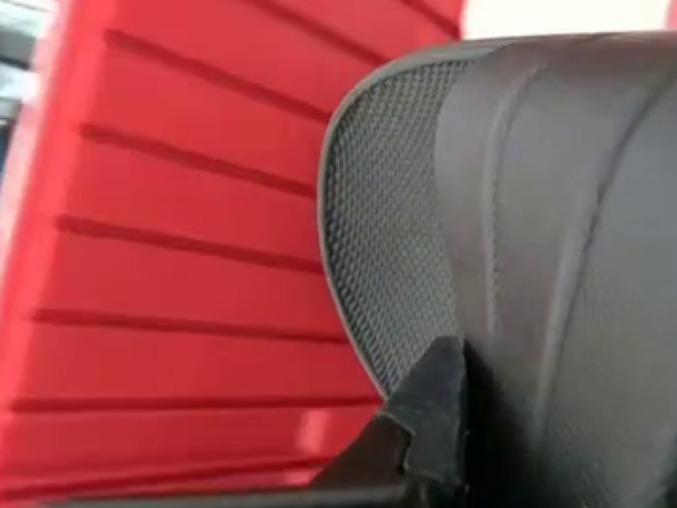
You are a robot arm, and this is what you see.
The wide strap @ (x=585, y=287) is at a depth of 3 in.
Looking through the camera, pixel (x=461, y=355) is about 4 in away.
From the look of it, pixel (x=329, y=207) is 5 in from the camera.
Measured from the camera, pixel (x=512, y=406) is 3 in away.
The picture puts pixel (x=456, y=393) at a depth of 3 in.
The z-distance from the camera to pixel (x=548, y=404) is 3 in.
